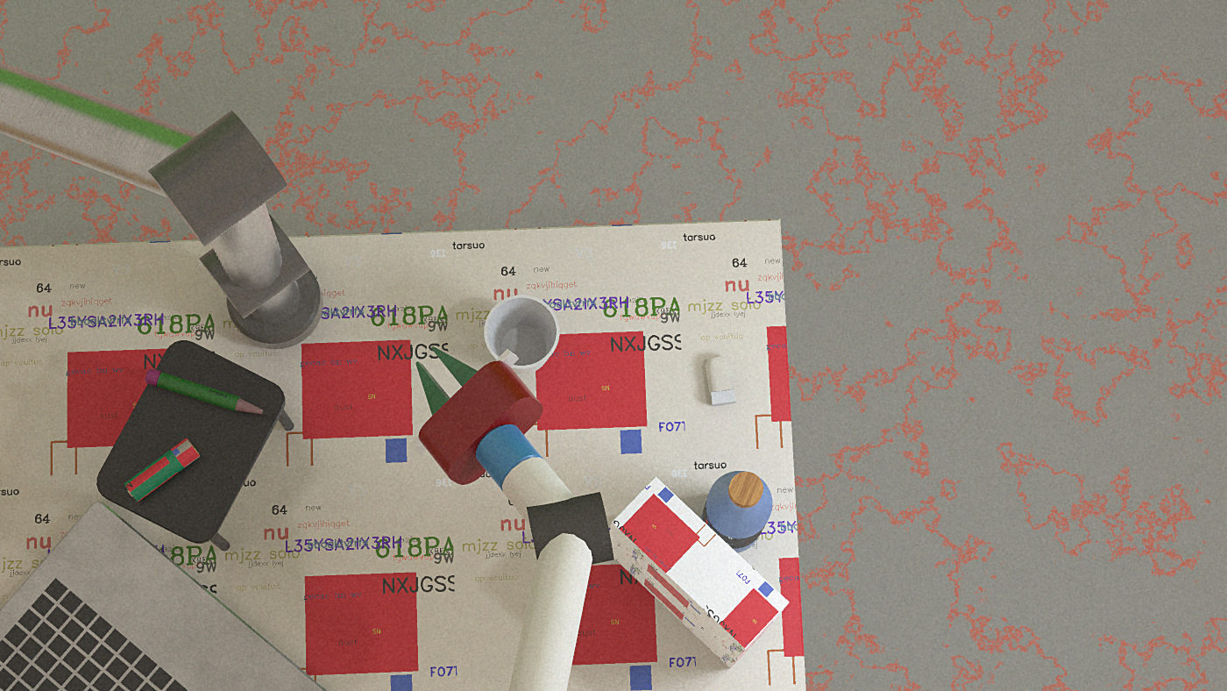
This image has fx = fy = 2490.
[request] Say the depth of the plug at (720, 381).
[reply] approx. 242 centimeters
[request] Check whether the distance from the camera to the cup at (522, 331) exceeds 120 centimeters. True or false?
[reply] true
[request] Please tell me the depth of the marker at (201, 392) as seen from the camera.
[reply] approx. 228 centimeters
